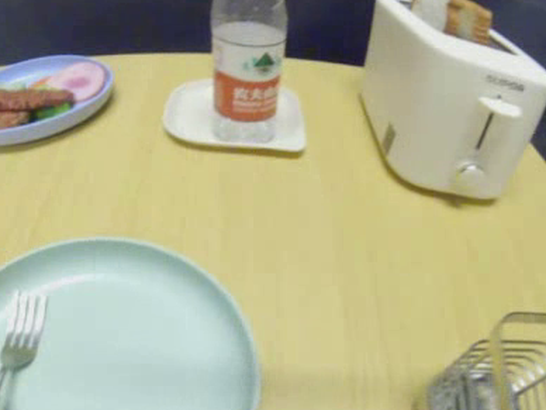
Looking at this photo, what's the depth of point 339,259 (millimetres)? Roughly is fine.
roughly 354 mm

For the log: distance between point 339,259 and point 149,272 (millimetres)? Roughly is fine.
roughly 148 mm

How far away does point 248,268 sit from the point where this was shot (millimetres)? Roughly is fine.
roughly 336 mm

If I'm looking through this camera, how far away is point 179,202 (millimetres)? Roughly is fine.
roughly 384 mm

Which is nearer to the camera, would you say: point 107,130 or point 448,120?
point 448,120

How far away does point 432,185 sit from the point where this was shot (millimetres)? Roughly is fine.
roughly 427 mm

Guess how far point 149,272 is from the lens. (Unit: millimetres) Roughly is fine.
roughly 300 mm

How far is point 179,202 from point 432,185 (millimetres)? Roughly is fine.
roughly 241 mm

